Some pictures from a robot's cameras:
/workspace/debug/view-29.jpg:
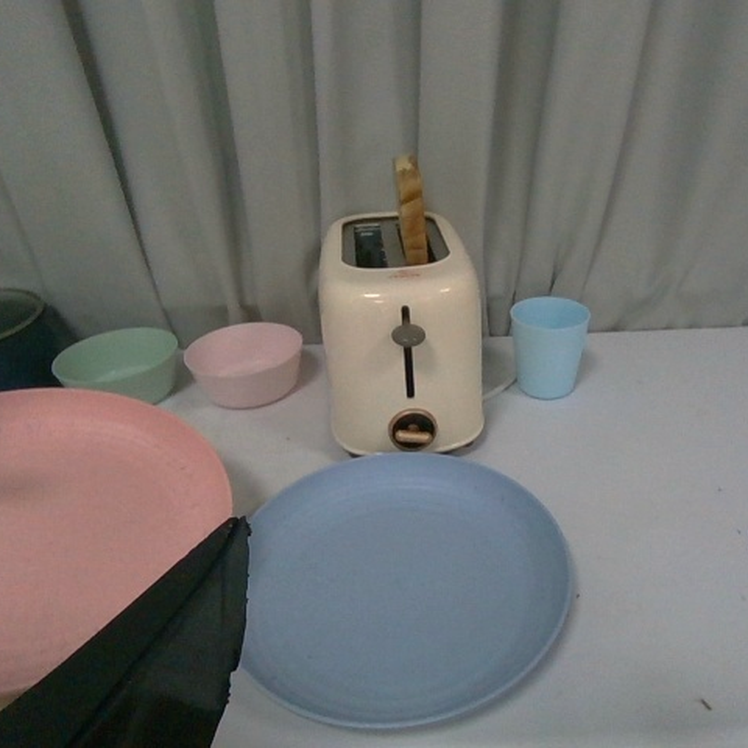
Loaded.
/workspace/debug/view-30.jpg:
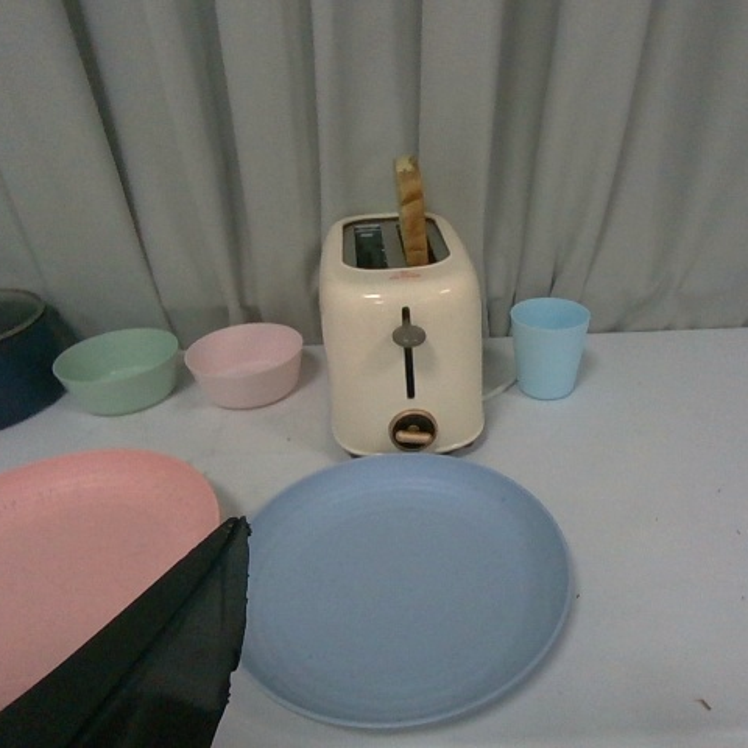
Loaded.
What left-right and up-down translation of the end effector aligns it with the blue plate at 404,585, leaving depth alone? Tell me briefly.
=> Just 2.4 cm to the left and 25.6 cm down.
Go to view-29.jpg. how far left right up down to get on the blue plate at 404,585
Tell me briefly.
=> 2.4 cm to the left and 25.4 cm down.
